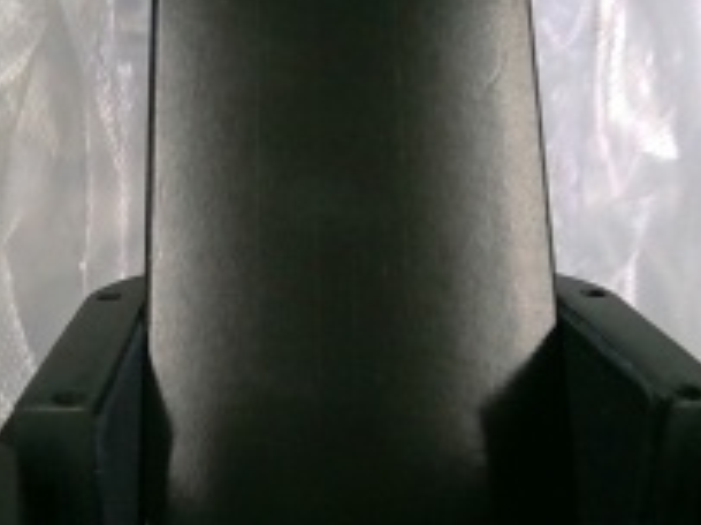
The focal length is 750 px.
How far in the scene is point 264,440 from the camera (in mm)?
79

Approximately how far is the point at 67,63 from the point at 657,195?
136mm

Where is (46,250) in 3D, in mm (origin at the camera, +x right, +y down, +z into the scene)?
(-61, -2, 145)

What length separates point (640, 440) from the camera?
70 millimetres

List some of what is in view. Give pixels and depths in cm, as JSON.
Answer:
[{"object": "box", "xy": [347, 278], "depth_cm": 8.6}]

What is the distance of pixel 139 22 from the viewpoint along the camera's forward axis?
163 millimetres

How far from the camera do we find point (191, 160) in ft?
0.288

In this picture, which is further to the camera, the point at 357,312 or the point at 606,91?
the point at 606,91

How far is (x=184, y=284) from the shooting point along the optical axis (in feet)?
0.274

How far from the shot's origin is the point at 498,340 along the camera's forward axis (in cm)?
8.6

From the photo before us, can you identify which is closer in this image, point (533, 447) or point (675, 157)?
point (533, 447)

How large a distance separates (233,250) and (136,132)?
8.5cm

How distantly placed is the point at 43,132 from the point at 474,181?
98mm

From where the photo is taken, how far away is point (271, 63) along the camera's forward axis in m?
0.093

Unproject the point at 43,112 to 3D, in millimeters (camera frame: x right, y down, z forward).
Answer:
(-63, -31, 150)

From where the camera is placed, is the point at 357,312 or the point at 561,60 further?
the point at 561,60

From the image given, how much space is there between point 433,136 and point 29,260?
3.53 inches

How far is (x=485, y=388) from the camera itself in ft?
0.275
